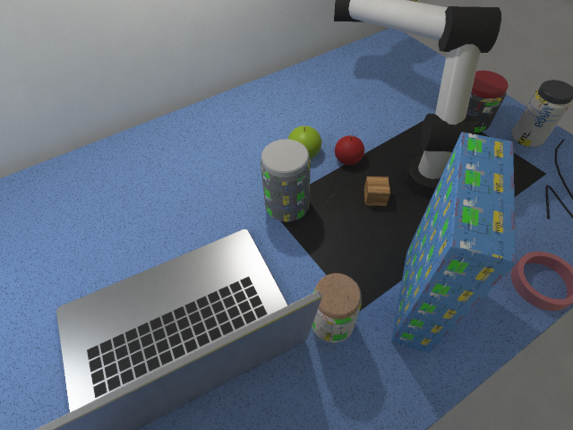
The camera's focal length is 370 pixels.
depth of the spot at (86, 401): 51.2 centimeters
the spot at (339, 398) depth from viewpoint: 51.6 centimeters
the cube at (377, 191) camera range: 68.1 centimeters
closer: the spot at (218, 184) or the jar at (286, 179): the jar at (286, 179)
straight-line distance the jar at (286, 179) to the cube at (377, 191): 18.7 centimeters
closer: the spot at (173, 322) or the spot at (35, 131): the spot at (173, 322)
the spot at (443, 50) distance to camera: 58.1 centimeters
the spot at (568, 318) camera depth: 141.4 centimeters
